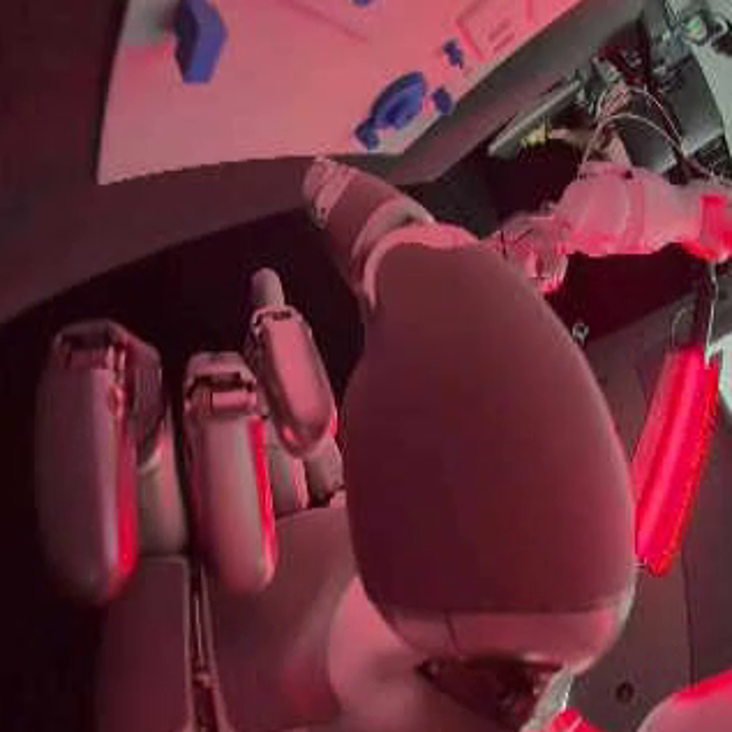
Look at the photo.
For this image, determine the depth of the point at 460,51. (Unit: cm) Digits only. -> 21
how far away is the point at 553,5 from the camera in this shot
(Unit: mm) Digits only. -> 198
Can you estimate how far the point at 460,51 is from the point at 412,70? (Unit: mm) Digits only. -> 46
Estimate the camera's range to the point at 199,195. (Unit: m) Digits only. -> 0.21
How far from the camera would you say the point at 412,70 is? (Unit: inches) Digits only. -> 9
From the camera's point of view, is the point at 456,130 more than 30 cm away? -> Yes
